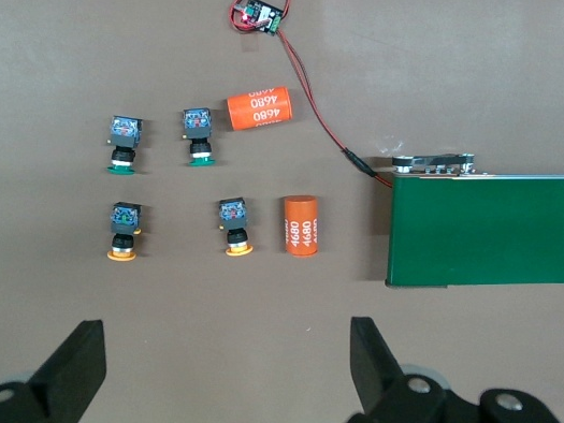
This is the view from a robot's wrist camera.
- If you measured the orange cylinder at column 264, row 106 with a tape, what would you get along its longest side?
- 3.1 inches.
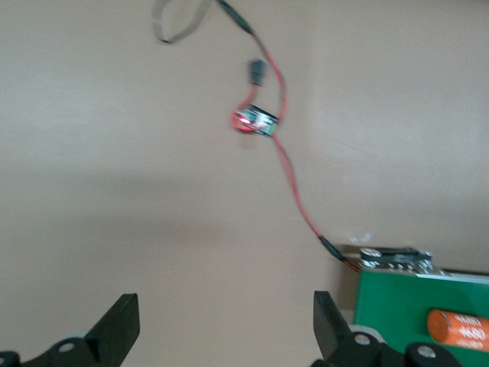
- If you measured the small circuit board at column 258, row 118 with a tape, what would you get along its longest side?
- 2.5 inches.
